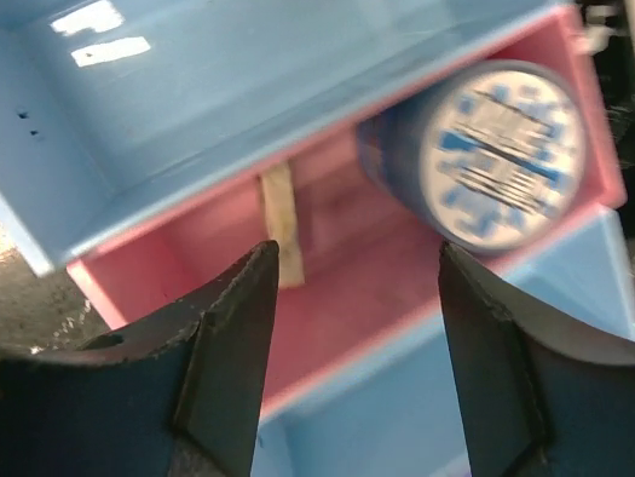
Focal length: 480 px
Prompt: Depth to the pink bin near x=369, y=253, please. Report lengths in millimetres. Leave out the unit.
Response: 209

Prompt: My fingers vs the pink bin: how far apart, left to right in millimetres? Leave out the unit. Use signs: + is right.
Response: 5

